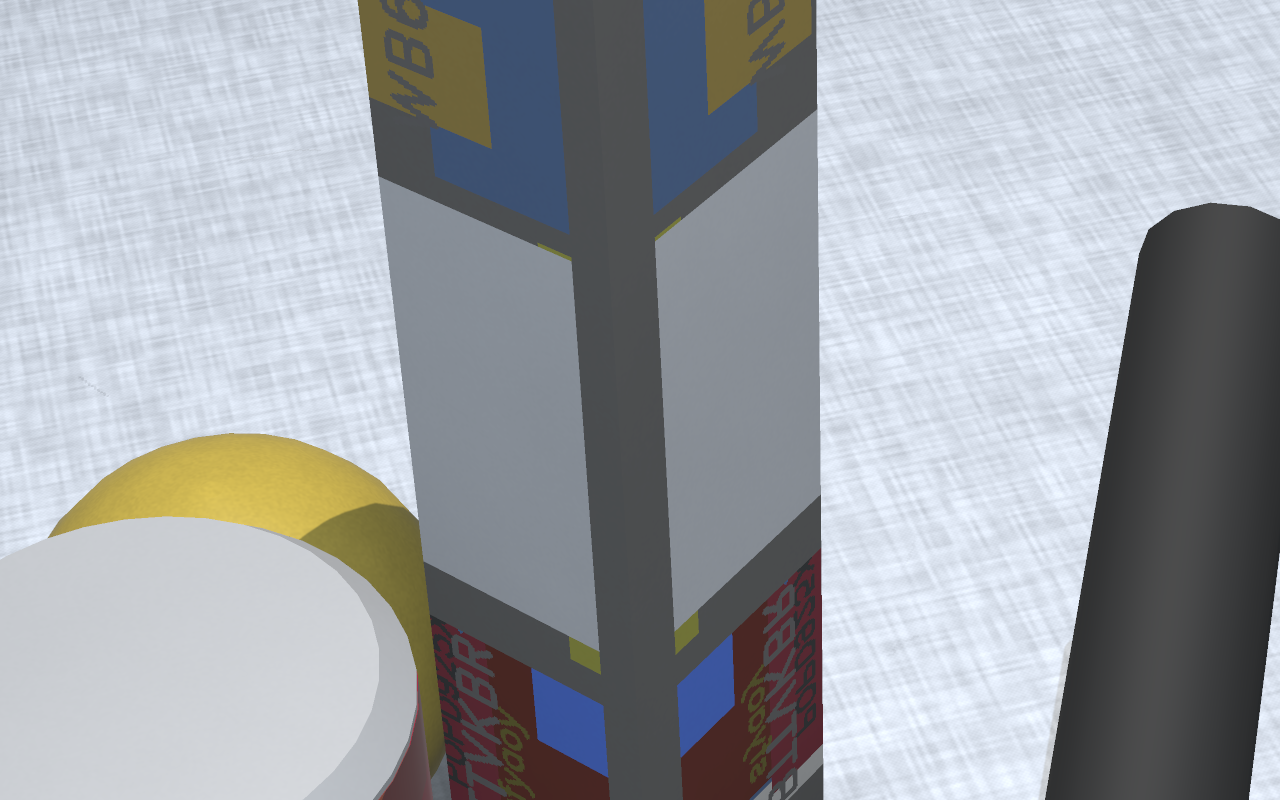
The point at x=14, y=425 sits 23.6 in from the camera.
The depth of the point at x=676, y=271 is 16.2 in.
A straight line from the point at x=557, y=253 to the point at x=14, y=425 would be 8.9 in long.
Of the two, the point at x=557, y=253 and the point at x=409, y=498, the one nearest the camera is the point at x=557, y=253.
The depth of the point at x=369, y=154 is 26.1 in.
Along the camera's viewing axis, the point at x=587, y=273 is 15.8 in out.
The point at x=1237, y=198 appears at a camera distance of 25.1 in.
